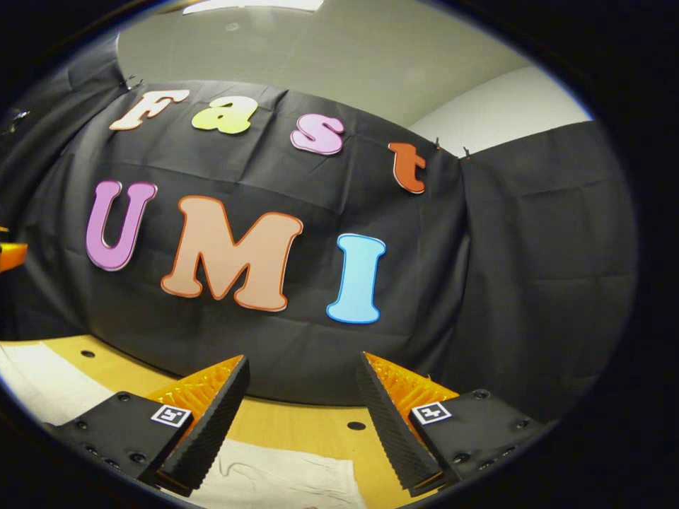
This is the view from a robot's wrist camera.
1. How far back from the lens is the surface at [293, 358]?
0.580 meters.
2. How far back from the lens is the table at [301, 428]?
0.430 meters.
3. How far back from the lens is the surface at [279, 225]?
0.606 meters.
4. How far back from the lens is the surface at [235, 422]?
0.371 meters.
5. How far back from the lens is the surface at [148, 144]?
0.464 meters.
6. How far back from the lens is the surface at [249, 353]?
0.549 meters.
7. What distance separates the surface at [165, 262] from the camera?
0.483 meters.
